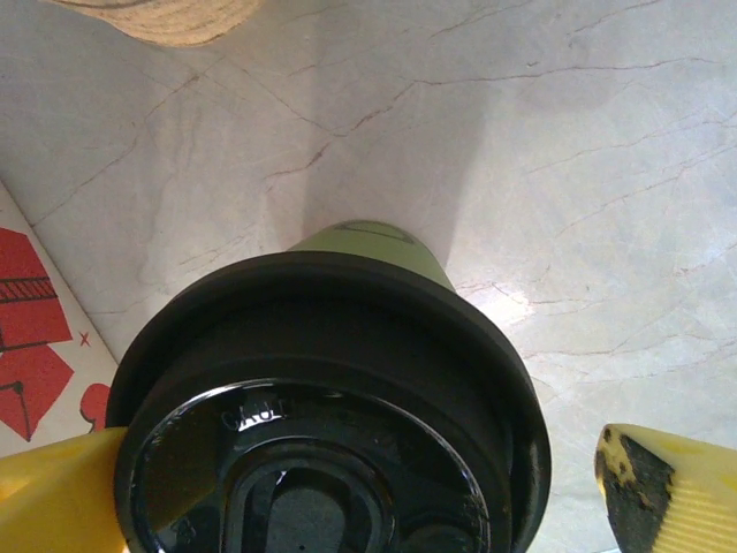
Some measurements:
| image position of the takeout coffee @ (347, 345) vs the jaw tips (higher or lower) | higher |
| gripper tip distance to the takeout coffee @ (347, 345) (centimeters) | 3.0 |
